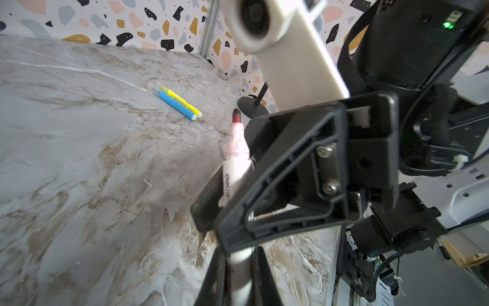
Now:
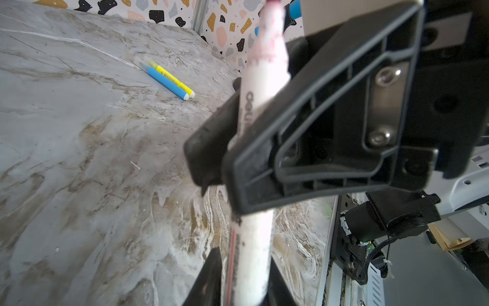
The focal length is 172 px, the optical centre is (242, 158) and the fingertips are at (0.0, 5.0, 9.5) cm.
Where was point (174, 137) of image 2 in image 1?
[182, 155]
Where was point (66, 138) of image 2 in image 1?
[87, 159]
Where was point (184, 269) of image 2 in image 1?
[191, 283]
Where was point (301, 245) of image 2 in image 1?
[306, 260]
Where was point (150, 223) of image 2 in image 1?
[161, 238]
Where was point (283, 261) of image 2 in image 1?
[288, 276]
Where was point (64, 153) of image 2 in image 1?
[85, 173]
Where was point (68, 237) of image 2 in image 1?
[87, 251]
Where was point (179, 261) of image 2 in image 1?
[188, 275]
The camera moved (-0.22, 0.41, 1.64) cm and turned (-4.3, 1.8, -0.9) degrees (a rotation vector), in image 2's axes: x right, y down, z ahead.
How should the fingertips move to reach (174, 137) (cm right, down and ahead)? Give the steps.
In image 1: (182, 155)
Lens distortion: small
With the camera's turn undone = (182, 155) rotated by (4.3, -1.8, 0.9) degrees = (176, 141)
Parallax in y = 141 − 137 = 4 px, too small to triangulate
Estimated depth ≈ 30.2 cm
Right of the camera ≈ -11.9 cm
Down from the camera ≈ -3.5 cm
From the fingertips = (right, down, depth) − fingertips = (-11.9, -3.5, 30.2) − (0.0, 5.0, 9.5) = (-11.9, -8.5, 20.7) cm
Would closing now pinch that exact spot? no
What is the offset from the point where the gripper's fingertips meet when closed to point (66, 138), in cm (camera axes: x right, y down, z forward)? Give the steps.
In image 1: (87, 159)
Lens distortion: small
With the camera's turn undone = (87, 159) rotated by (4.3, -1.8, 0.9) degrees = (77, 143)
Parallax in x = 77 − 66 = 11 px
Pixels from centre = 77 − 242 = -165 px
Depth = (focal length × move right − pixels from centre × move ahead) / parallax = (172 × (-0.22) − (-165) × 1.64) / 11 = (-37.84 − (-270.6)) / 11 = 232.76 / 11 = 21.2 cm
Right of the camera = (x − centre x) × depth / focal length = (66 − 242) × 21.2 / 172 = -21.7 cm
Down from the camera = (y − centre y) × depth / focal length = (138 − 158) × 21.2 / 172 = -2.5 cm
From the fingertips = (right, down, depth) − fingertips = (-21.7, -2.5, 21.2) − (0.0, 5.0, 9.5) = (-21.7, -7.5, 11.7) cm
Would closing now pinch that exact spot? no
